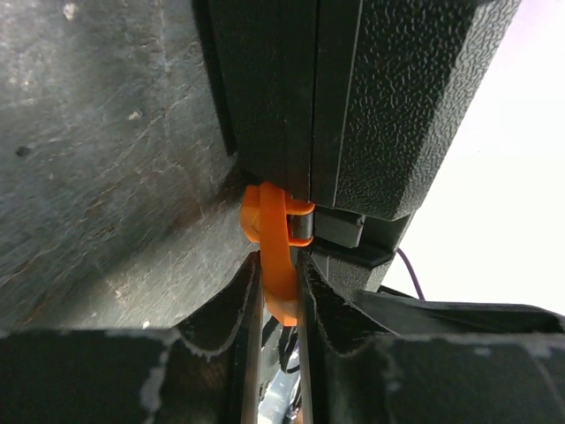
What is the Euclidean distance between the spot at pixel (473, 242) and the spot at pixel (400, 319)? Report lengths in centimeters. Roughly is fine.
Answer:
61 centimeters.
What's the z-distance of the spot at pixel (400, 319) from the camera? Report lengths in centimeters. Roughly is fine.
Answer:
13 centimeters.
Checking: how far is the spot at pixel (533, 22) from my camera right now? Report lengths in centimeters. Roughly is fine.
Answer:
53 centimeters.
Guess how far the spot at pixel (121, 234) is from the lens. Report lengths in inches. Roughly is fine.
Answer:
4 inches.
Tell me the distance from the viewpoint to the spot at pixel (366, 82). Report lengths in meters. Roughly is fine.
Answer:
0.08 meters.
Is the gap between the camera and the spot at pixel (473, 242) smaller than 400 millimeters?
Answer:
No.
